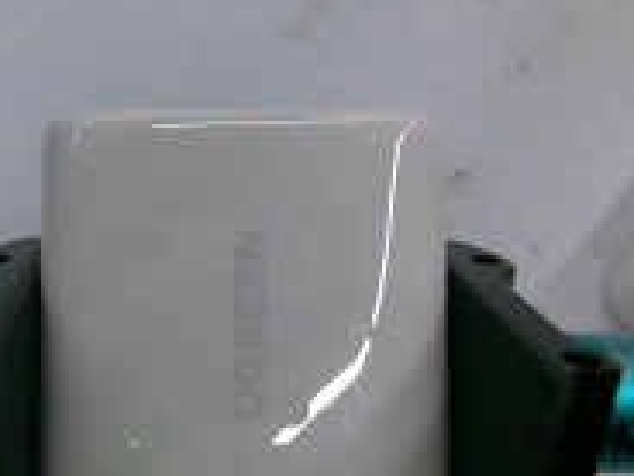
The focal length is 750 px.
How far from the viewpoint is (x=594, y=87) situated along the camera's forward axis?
0.188m

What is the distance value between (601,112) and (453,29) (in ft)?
0.124

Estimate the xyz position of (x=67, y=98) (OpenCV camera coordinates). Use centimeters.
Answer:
(-5.8, -3.3, 16.8)

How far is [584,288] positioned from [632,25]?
0.064 meters

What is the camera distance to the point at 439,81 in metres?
0.183

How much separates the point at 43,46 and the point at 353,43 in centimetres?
7.3

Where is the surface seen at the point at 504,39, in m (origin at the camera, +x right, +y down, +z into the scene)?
(0.042, -0.045, 0.188)

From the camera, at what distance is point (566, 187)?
7.09 inches

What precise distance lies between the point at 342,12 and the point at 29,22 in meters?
0.074

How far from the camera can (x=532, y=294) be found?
0.564ft

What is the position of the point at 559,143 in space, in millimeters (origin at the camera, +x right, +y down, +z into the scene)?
(53, -21, 183)

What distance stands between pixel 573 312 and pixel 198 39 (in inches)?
4.06

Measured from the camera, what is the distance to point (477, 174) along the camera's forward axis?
0.178 meters

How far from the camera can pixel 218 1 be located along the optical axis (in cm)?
18.0

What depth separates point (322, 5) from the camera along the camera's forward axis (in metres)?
0.184

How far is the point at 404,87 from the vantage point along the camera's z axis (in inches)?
7.13

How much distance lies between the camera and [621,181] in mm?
182
